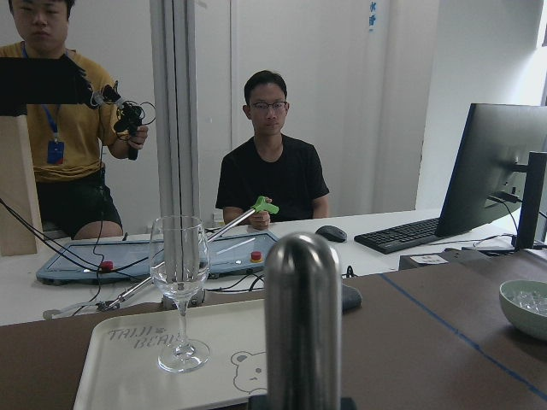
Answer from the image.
(1) what depth is pixel (27, 379) at
Solution: 50.0 cm
(2) Which has more distance from the camera: pixel (160, 263) or pixel (422, 259)?
Solution: pixel (422, 259)
(3) Let me know the depth of pixel (173, 214).
Solution: 63.3 cm
(4) which one closer to camera, pixel (362, 348) or pixel (406, 159)?
Solution: pixel (362, 348)
(5) How far away from the viewer does pixel (66, 327) sit?
Solution: 61.6 cm
